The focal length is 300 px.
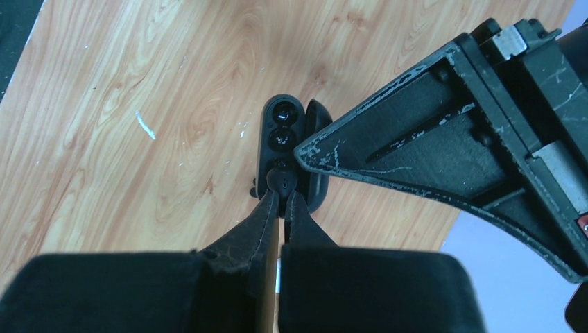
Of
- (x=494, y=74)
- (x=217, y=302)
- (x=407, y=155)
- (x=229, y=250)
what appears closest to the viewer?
(x=217, y=302)

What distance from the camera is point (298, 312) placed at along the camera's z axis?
3.0cm

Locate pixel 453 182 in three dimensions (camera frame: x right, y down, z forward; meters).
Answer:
(0.069, 0.007, 0.125)

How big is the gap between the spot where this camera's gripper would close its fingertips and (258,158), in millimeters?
25

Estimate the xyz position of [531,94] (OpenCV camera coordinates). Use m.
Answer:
(0.084, -0.024, 0.102)

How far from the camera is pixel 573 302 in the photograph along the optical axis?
150mm

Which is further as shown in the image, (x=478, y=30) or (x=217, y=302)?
(x=478, y=30)

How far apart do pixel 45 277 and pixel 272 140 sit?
12.7 cm

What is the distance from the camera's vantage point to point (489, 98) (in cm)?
10.4

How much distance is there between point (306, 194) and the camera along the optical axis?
0.155 m

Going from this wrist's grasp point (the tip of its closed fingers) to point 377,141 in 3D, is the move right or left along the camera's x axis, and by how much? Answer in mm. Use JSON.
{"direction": "right", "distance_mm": 45}

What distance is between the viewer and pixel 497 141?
0.109 m

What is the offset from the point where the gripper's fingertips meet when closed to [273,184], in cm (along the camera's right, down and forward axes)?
(-0.3, -0.8, -0.2)

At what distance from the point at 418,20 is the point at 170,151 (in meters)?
0.387

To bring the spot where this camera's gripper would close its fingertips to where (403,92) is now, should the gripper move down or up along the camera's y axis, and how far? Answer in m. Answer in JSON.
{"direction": "up", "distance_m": 0.048}

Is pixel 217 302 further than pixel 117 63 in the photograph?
No

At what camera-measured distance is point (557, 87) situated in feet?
0.312

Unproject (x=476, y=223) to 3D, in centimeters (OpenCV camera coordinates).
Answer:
(36.7, 11.6, 58.4)

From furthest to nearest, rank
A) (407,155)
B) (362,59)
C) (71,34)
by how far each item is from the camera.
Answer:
1. (362,59)
2. (71,34)
3. (407,155)

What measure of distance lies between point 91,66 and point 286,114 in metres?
0.230

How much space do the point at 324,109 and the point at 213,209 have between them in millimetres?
257

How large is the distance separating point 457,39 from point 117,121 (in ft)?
1.002

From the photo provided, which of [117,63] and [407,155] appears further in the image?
[117,63]

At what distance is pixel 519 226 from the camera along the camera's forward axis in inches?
4.51

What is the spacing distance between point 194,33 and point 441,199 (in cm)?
28.9

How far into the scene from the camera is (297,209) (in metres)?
0.116

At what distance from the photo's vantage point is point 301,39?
0.361m
